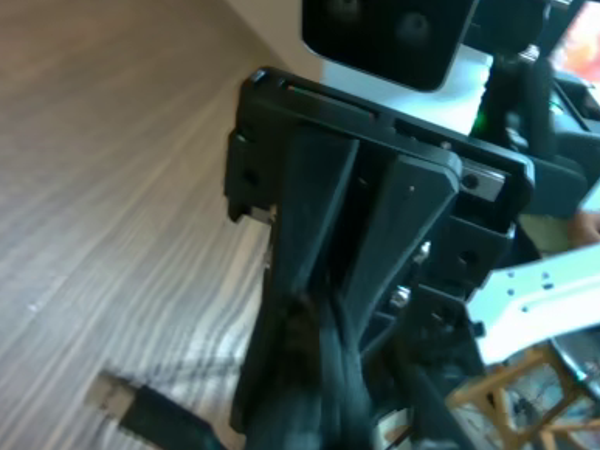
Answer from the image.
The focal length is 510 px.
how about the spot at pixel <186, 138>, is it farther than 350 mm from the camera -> yes
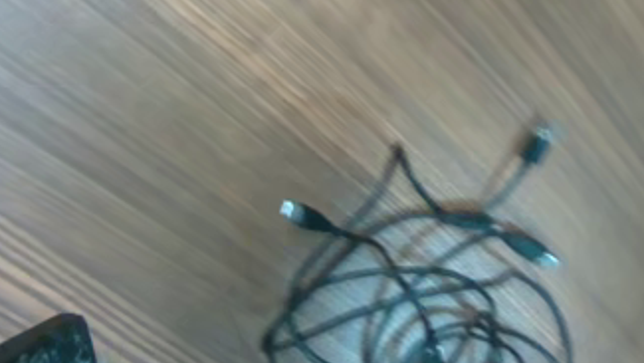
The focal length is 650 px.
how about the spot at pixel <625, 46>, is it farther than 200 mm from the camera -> yes
